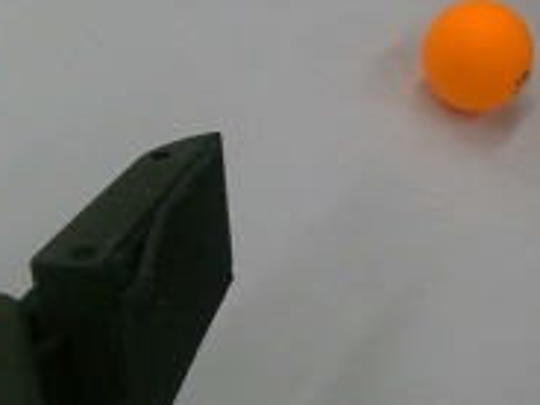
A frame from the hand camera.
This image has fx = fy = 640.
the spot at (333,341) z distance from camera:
181 mm
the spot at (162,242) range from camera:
80 mm
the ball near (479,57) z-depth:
202 mm
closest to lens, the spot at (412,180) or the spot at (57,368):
The spot at (57,368)
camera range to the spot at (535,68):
244 mm
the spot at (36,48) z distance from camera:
239 mm
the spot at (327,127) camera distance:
223 mm
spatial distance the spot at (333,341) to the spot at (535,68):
145 mm
